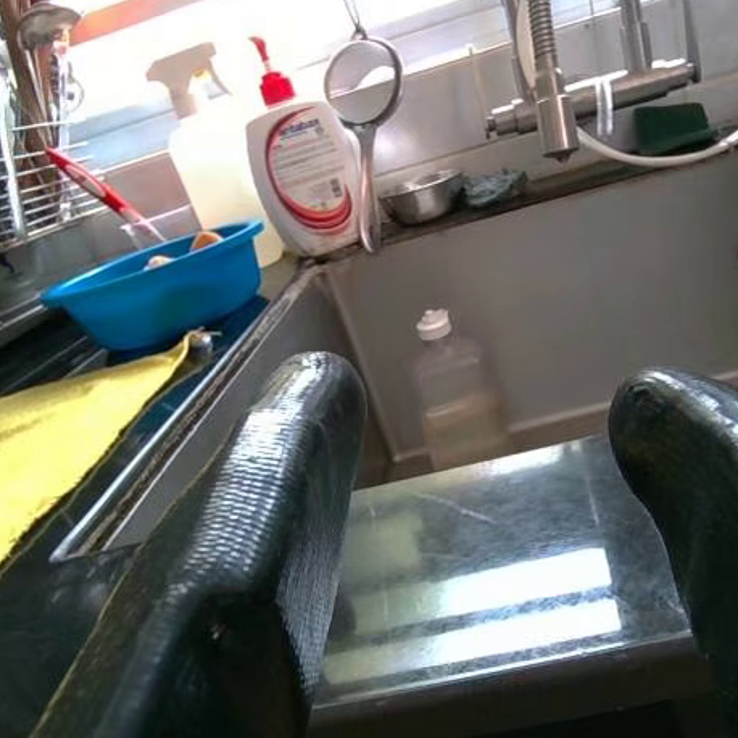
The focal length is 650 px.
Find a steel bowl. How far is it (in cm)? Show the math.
Position in the image: (427, 197)
Edges: (389, 212), (461, 184)
Size in the image = √((461 - 389)² + (212 - 184)²) = 77 px
Actual size ≈ 7.2 cm
Depth = focal length × actual size / size in the image = 650 × 7.2 / 77 = 60.8 cm
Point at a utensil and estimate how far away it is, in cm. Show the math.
Position in the image: (363, 78)
Edges: (363, 39), (363, 245)
Size in the image = 245 - 39 = 206 px
Actual size ≈ 19.0 cm
Depth = focal length × actual size / size in the image = 650 × 19.0 / 206 = 60.0 cm
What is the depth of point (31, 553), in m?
0.234
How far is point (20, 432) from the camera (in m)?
0.363
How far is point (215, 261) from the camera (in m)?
0.458
